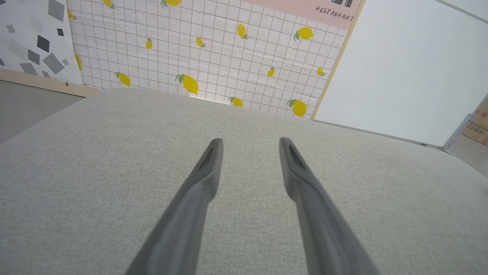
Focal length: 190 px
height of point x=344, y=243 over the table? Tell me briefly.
Point x=344, y=243 is 151 mm above the table.

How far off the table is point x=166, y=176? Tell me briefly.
Measured up from the table, point x=166, y=176 is at 0 mm.

